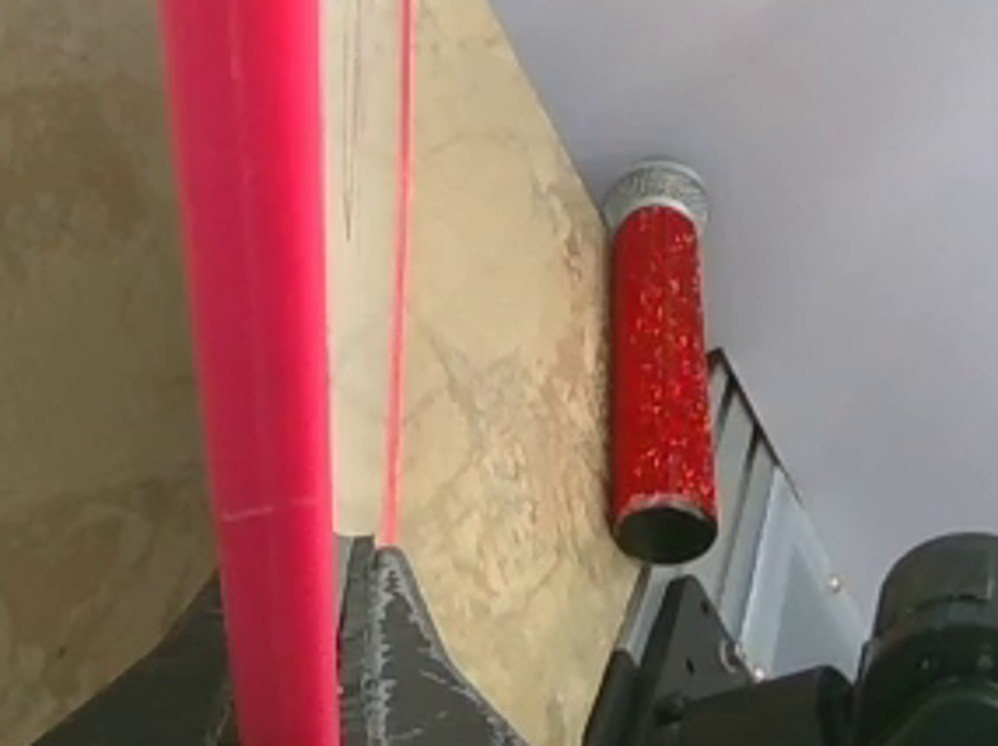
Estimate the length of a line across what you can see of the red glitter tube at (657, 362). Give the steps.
Actual span ≈ 4.3 cm
Edges: (609, 363), (710, 362)
Span in pixels = √((710 - 609)² + (363 - 362)²) = 101 px
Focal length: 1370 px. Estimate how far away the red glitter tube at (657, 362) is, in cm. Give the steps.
Distance from the camera = focal length · actual span / span in pixels = 1370 · 4.3 / 101 = 58.3 cm
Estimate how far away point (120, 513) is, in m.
0.30
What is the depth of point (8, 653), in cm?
25.8
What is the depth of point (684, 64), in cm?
65.3
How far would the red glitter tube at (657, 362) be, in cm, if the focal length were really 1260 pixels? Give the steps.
Distance from the camera = focal length · actual span / span in pixels = 1260 · 4.3 / 101 = 53.6 cm
